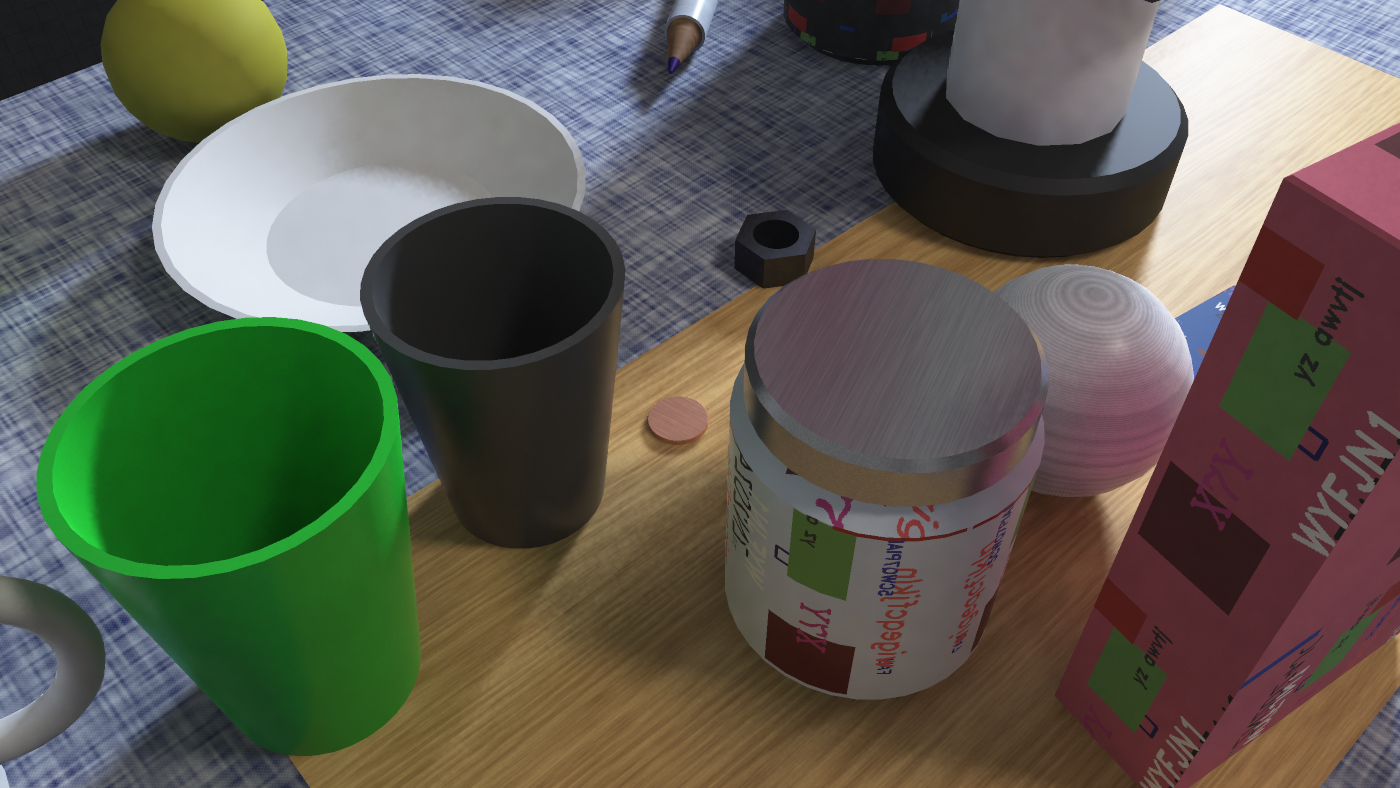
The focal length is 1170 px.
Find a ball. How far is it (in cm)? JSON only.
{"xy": [1101, 375], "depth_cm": 30.4}
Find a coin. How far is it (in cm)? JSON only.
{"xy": [677, 420], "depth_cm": 36.9}
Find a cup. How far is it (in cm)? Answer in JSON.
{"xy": [239, 483], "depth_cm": 29.1}
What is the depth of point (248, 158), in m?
0.443
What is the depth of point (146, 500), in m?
0.270
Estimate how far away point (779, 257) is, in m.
0.406
